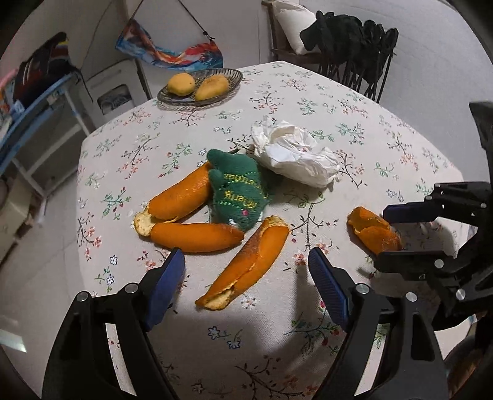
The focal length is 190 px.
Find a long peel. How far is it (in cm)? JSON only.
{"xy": [262, 246], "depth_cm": 11.8}
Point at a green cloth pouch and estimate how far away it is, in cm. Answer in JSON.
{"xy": [237, 191], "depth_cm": 13.3}
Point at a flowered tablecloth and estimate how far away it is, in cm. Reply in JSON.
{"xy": [354, 102], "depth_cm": 25.9}
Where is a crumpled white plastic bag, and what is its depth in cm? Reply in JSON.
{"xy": [296, 154], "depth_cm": 12.3}
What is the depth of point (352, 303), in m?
0.065
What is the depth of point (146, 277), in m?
0.081
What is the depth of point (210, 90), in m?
0.249
